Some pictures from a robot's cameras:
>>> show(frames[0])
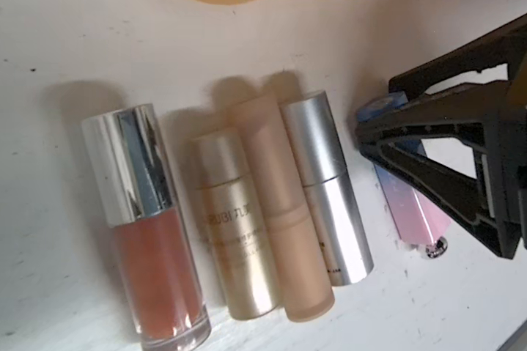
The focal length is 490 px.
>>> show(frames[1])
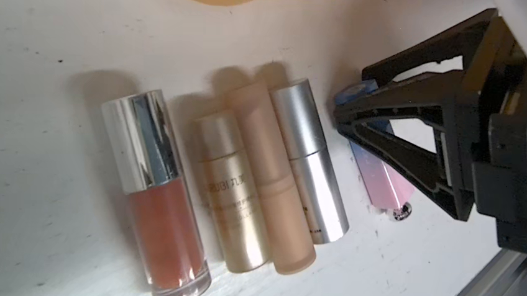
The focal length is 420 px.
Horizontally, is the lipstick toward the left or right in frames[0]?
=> right
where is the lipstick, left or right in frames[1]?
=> right
